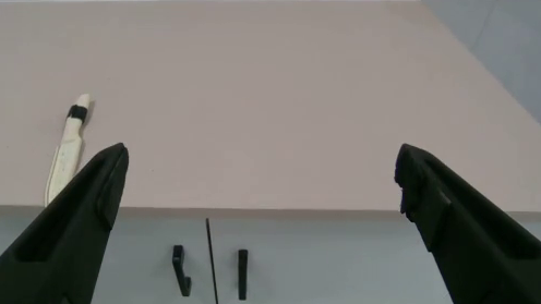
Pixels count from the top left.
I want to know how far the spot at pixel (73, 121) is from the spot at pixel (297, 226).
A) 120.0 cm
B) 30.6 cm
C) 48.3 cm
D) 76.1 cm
B

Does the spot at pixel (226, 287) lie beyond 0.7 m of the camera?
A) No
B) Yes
A

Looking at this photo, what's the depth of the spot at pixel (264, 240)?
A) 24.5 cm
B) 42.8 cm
B

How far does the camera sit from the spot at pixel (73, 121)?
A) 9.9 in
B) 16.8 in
B

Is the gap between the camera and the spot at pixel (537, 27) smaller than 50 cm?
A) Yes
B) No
B

